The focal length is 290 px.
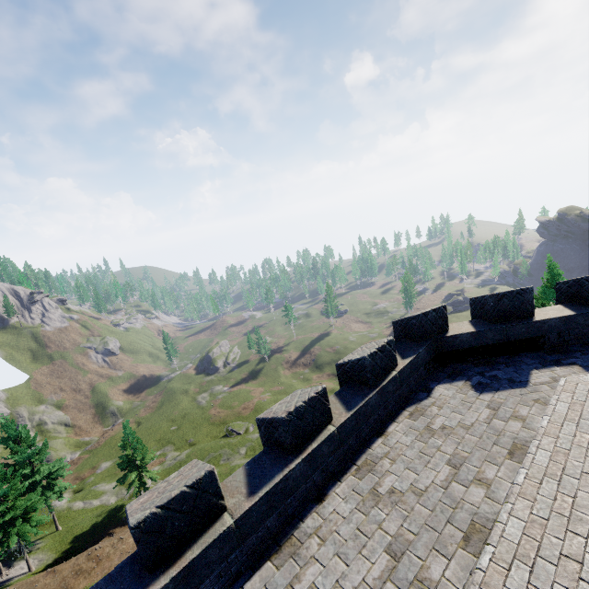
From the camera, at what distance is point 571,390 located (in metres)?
6.16

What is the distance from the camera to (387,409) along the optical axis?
315 inches

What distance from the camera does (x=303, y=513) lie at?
5.97 meters

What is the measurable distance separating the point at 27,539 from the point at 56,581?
4.55 m

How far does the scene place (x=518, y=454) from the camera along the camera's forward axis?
20.3ft

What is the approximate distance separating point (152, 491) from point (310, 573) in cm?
305

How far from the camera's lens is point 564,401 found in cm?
592

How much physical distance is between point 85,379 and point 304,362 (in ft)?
187

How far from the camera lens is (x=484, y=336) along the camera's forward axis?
9.59m

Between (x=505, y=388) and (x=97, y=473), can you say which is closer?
(x=505, y=388)

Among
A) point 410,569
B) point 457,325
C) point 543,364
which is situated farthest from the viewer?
point 457,325

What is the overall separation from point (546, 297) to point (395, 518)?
83.5 ft

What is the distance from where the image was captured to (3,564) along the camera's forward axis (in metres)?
29.6

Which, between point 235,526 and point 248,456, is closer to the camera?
point 235,526

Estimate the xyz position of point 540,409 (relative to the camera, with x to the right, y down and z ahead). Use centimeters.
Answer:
(601, 282, 718)

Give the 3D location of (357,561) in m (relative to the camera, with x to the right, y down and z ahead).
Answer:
(1.05, 4.46, 4.92)

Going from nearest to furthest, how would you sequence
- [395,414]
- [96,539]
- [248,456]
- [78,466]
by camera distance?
[395,414], [96,539], [248,456], [78,466]

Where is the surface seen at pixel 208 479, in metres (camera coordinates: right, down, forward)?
(-1.45, 3.10, 4.95)

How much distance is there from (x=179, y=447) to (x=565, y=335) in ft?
189

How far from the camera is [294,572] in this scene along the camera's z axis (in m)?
4.96

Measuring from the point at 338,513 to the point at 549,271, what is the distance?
84.6 feet

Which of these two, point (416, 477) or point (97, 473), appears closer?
point (416, 477)

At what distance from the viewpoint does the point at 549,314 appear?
377 inches
